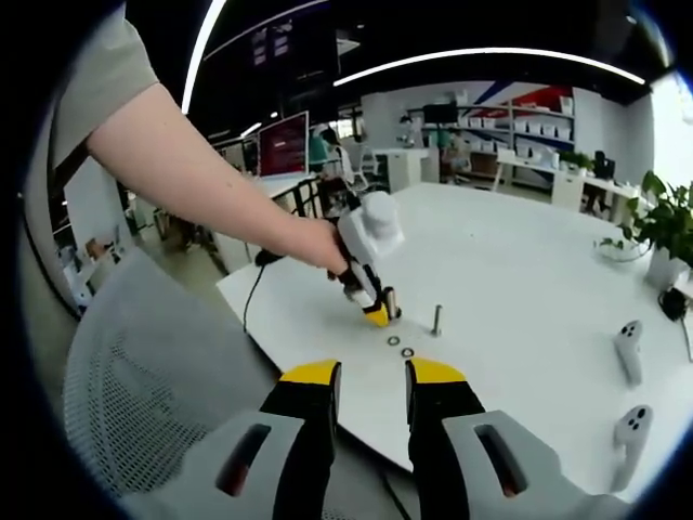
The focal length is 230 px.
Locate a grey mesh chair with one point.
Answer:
[153,379]

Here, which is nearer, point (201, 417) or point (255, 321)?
point (201, 417)

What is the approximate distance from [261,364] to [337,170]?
9.397 ft

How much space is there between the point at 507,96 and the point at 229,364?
653.0cm

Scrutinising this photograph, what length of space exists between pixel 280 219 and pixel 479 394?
1.082 feet

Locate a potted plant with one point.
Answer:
(664, 228)

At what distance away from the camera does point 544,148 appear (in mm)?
3644

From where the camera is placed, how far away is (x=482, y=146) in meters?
4.724

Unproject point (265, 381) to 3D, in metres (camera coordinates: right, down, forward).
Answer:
(-0.150, 0.185, 0.295)

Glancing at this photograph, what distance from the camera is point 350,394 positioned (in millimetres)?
270

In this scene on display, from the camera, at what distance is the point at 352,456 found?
0.630ft

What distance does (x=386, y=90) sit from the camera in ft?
16.928

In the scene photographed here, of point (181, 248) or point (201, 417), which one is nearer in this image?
point (201, 417)

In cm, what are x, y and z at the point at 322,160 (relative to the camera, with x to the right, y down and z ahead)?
(-41.2, -100.0, 211.0)

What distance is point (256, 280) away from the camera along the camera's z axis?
559 mm

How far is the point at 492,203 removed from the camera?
88.7 centimetres

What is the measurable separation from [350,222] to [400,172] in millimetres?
3996

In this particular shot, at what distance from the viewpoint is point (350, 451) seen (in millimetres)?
198

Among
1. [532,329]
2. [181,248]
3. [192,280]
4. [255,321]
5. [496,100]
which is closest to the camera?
[532,329]
